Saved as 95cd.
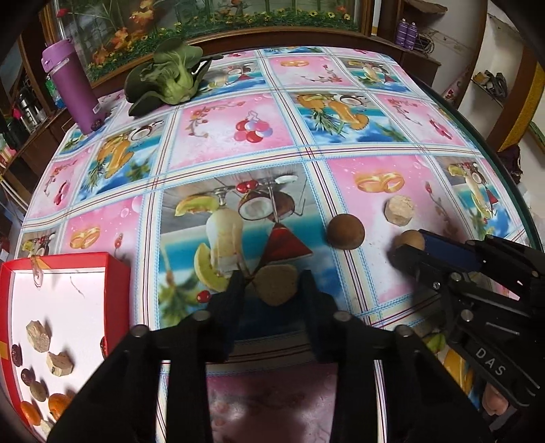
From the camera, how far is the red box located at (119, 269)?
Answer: roughly 0.114m
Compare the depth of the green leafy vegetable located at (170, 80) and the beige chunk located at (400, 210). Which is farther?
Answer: the green leafy vegetable
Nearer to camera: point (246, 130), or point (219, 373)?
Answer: point (219, 373)
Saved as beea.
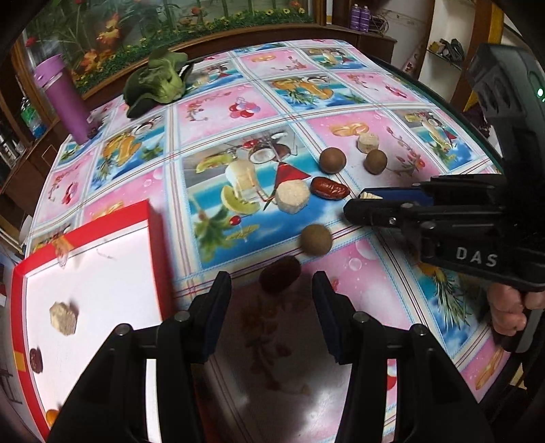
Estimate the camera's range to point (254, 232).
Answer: roughly 0.151m
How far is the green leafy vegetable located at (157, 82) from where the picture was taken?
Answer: roughly 0.225m
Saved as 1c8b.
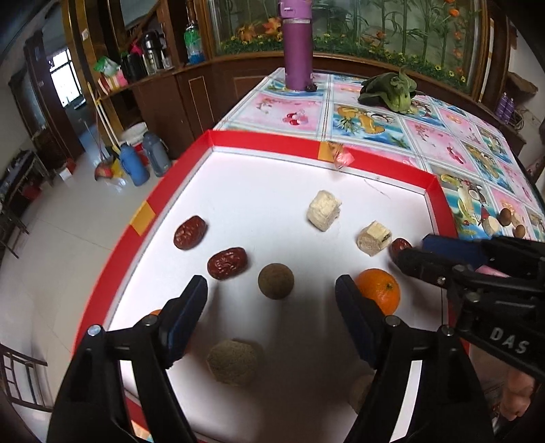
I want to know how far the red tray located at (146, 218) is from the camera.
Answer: roughly 0.149m
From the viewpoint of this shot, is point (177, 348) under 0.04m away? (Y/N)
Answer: N
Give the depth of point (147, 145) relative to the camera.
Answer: roughly 1.183m
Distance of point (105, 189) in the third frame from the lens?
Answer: roughly 1.415m
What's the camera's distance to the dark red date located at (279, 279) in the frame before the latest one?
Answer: roughly 0.120m
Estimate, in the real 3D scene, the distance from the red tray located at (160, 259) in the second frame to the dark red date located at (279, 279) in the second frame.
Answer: roughly 0.083m
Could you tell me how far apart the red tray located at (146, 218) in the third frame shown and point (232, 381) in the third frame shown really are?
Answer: roughly 0.134m
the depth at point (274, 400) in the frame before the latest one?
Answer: roughly 0.093m
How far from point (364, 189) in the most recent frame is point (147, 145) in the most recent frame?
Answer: roughly 1.460m
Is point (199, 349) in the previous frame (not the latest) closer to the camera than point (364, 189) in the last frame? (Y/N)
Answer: Y
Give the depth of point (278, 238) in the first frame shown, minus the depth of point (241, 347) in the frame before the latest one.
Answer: 0.025m
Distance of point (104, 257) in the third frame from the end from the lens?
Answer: roughly 0.105m
